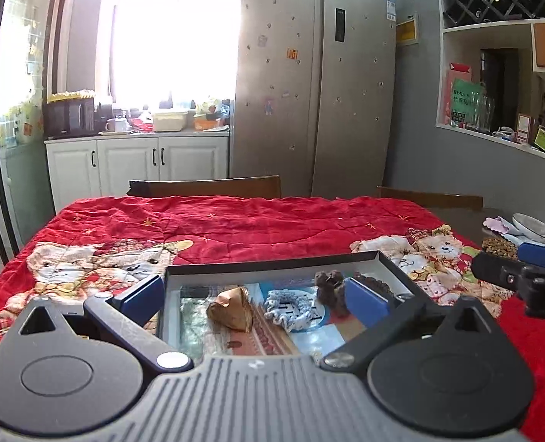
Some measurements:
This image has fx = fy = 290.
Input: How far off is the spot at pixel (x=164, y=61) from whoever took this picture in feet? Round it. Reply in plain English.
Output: Somewhere near 6 feet.
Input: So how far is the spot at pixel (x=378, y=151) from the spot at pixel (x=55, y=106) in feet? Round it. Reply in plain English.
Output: 7 feet
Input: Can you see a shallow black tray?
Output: yes
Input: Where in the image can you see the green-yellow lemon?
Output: I don't see any green-yellow lemon in this image.
